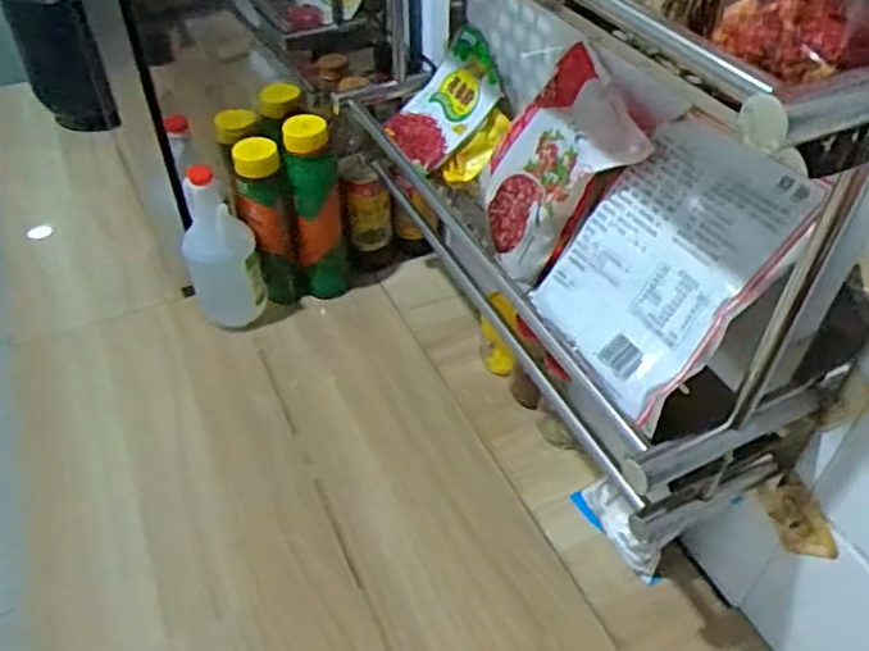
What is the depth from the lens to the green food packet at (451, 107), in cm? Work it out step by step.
Edge pixels: (489, 49), (405, 156)
True span parallel to the image plane ≈ 14.8 cm
Span in pixels = √((489 - 405)² + (156 - 49)²) = 136 px
Focal length ≈ 740 px
Depth = focal length × true span / span in pixels = 740 × 14.8 / 136 = 80.5 cm
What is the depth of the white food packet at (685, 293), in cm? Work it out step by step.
Edge pixels: (826, 183), (631, 422)
True span parallel to the image plane ≈ 22.4 cm
Span in pixels = √((826 - 631)² + (422 - 183)²) = 308 px
Depth = focal length × true span / span in pixels = 740 × 22.4 / 308 = 53.8 cm
